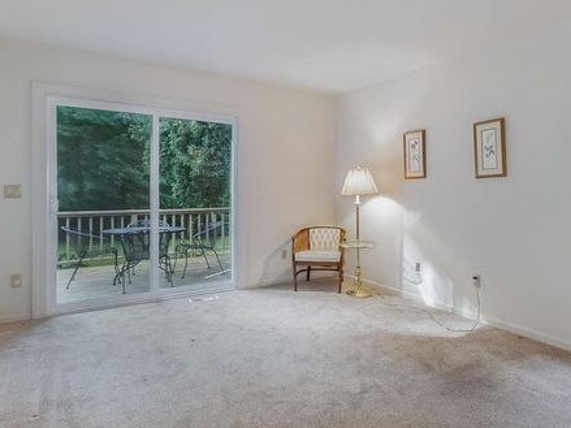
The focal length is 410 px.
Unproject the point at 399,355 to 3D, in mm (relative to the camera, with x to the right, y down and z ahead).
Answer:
(785, 963, 2765)

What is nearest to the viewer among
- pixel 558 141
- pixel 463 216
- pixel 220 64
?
pixel 558 141

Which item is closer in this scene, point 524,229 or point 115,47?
point 524,229

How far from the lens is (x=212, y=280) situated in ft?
15.9

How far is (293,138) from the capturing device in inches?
202

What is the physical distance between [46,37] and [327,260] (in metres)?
3.28

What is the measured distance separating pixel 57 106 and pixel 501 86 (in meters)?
3.92

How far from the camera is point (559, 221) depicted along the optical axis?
2.80 m

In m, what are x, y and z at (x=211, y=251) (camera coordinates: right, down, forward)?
(-0.82, 0.43, 4.88)

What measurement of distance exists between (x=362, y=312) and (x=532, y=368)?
1570mm

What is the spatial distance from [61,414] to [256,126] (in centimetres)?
343

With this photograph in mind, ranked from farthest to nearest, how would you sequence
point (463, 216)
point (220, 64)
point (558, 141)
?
point (220, 64) → point (463, 216) → point (558, 141)

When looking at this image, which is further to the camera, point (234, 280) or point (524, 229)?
point (234, 280)

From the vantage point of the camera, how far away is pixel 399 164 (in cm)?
435

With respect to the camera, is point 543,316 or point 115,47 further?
point 115,47

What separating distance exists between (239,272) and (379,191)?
1.84 meters

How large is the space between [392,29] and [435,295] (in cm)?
247

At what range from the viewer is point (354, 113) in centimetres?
503

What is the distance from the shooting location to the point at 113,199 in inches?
169

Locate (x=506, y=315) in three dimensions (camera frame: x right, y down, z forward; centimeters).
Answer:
(181, 83, 321)

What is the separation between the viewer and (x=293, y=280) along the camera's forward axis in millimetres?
5164

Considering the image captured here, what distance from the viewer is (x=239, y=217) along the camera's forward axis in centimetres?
485

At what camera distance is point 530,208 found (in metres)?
3.01
